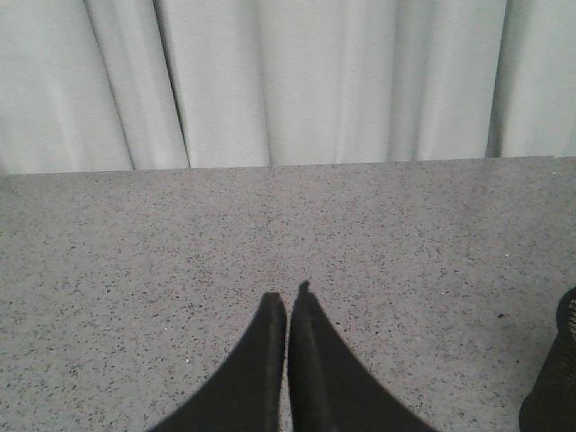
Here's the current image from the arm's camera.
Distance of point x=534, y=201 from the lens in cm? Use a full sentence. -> The camera sees point x=534, y=201 at a depth of 51.1 cm.
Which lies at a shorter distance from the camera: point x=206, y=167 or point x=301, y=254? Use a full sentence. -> Depth-wise, of point x=206, y=167 and point x=301, y=254, the nearer is point x=301, y=254.
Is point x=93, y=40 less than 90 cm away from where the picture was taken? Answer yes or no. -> Yes
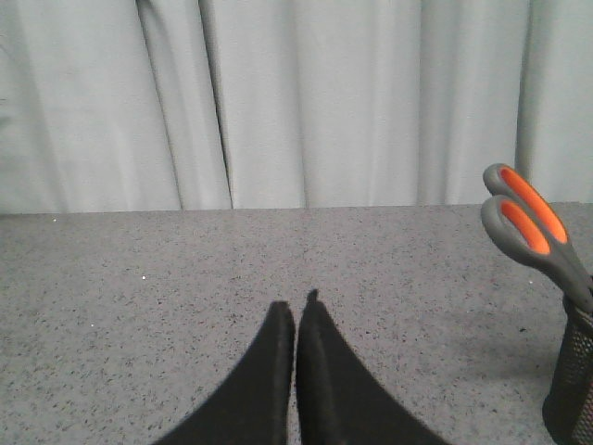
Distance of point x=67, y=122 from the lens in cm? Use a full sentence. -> The camera sees point x=67, y=122 at a depth of 60.9 cm.
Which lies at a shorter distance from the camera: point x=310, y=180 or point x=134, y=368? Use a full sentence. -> Depth-wise, of point x=310, y=180 and point x=134, y=368, the nearer is point x=134, y=368.
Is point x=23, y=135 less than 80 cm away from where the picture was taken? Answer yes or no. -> Yes
